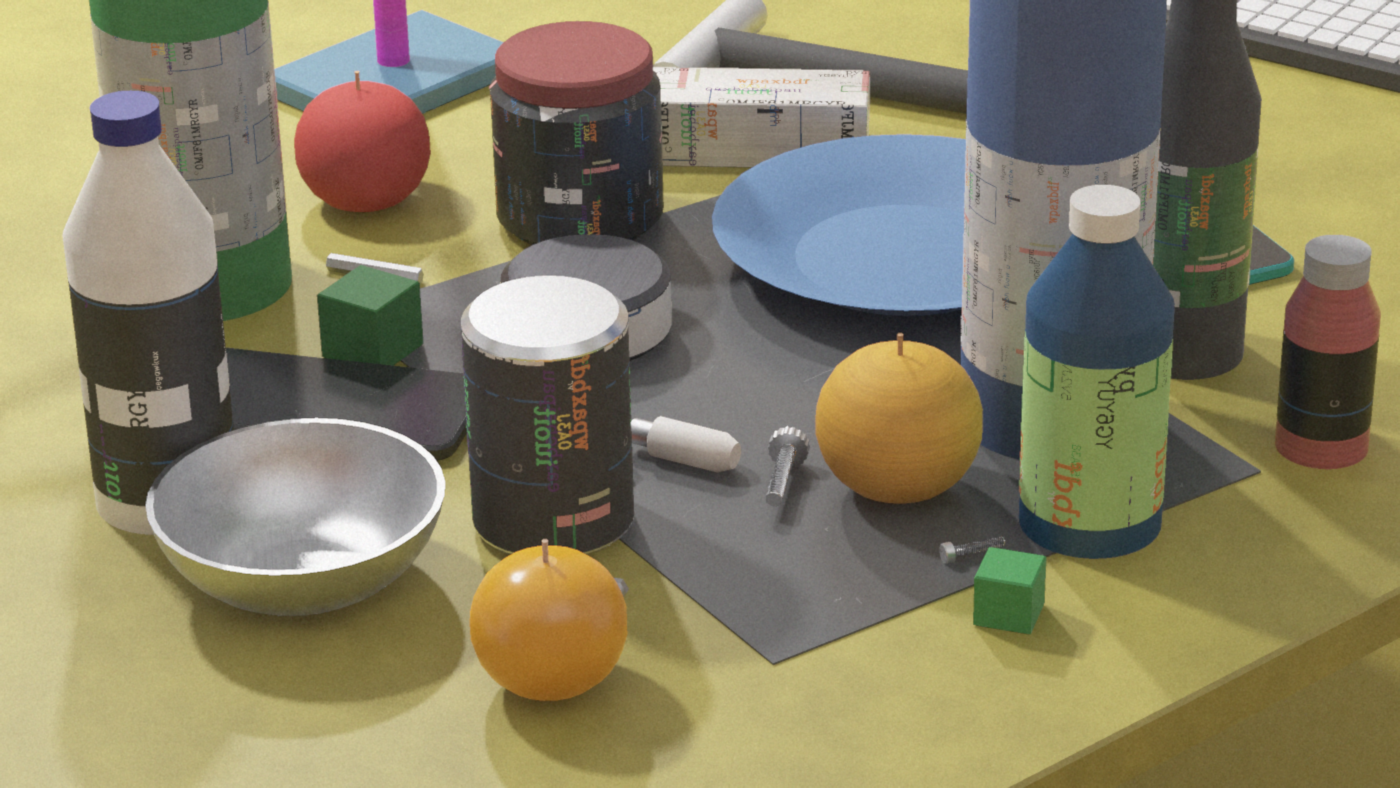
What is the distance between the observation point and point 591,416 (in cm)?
149.2

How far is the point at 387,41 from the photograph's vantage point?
195.6cm

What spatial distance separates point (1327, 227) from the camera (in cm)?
180.1

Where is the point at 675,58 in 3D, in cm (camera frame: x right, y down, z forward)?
(-1.4, -19.1, 194.0)

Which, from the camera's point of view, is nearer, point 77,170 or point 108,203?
point 108,203

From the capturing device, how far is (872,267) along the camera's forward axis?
175.9cm

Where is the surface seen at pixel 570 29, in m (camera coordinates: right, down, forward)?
(-0.068, -0.193, 1.798)

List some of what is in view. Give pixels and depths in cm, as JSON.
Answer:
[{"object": "cube", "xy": [1009, 590], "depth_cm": 146.3}, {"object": "jar", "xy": [576, 132], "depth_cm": 174.8}]

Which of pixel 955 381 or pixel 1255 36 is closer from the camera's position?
pixel 955 381

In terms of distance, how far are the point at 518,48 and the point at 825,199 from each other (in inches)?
7.23

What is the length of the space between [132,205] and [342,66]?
0.49 meters

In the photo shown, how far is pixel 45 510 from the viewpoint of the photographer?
5.167ft

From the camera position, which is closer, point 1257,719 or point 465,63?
point 465,63

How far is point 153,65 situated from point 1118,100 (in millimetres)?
478

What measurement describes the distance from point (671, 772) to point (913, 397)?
0.23 metres

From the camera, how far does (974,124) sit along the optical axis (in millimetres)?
1539

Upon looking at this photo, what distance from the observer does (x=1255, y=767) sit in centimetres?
262.0

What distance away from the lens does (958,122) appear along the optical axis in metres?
1.92
